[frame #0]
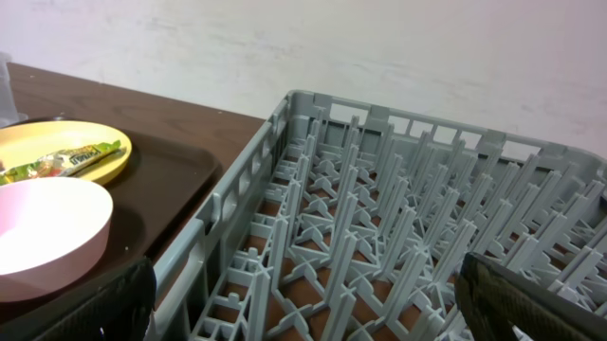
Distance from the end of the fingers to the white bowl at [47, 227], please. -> 12.4 inches
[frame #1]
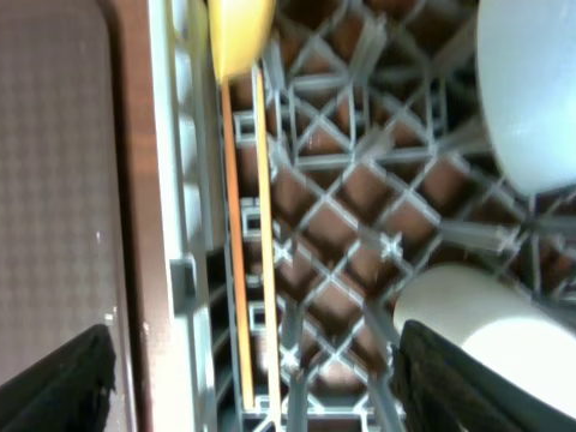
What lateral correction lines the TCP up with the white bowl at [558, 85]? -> 5.1 inches to the right
